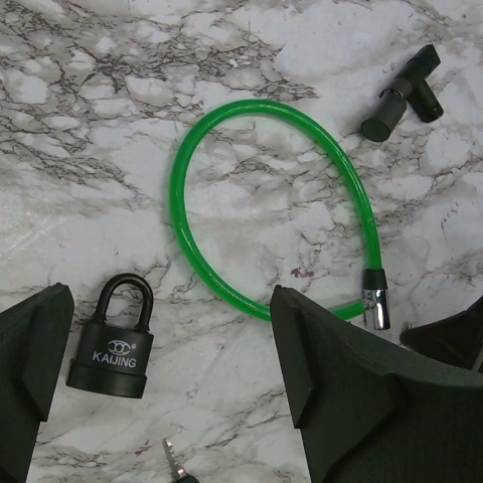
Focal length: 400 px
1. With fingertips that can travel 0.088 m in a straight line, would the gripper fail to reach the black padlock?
yes
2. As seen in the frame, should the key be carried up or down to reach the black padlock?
up
